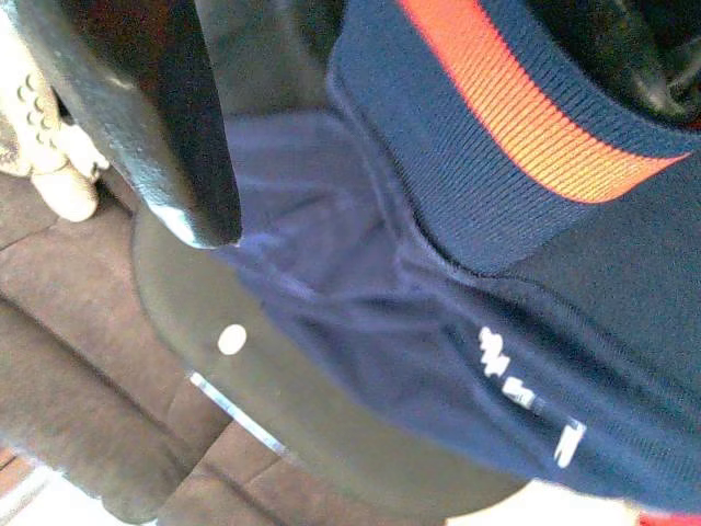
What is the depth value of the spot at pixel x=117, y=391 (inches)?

33.8 in

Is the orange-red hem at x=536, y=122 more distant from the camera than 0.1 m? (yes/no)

No

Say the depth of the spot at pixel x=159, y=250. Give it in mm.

340 mm

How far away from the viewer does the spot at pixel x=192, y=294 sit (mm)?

337 mm

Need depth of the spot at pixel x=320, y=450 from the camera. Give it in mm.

332 mm

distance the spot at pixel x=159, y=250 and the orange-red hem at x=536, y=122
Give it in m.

0.326 m

